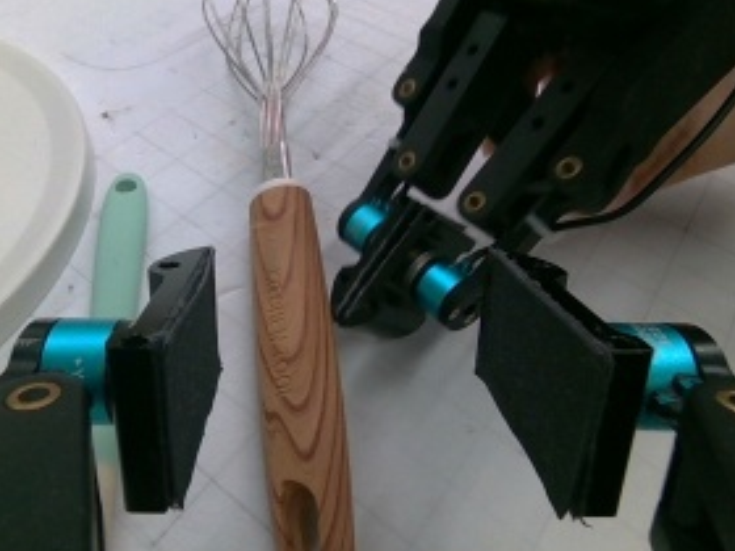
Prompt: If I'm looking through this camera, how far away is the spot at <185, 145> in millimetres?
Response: The spot at <185, 145> sits about 218 mm away.

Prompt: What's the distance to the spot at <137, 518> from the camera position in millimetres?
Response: Depth: 134 mm.

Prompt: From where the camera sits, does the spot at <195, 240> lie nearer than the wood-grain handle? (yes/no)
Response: no

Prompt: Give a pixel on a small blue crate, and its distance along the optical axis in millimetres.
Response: No small blue crate in view, so I can't say.

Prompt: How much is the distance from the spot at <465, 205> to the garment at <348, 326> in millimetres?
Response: I'd need a view that shows the garment, and this one doesn't.

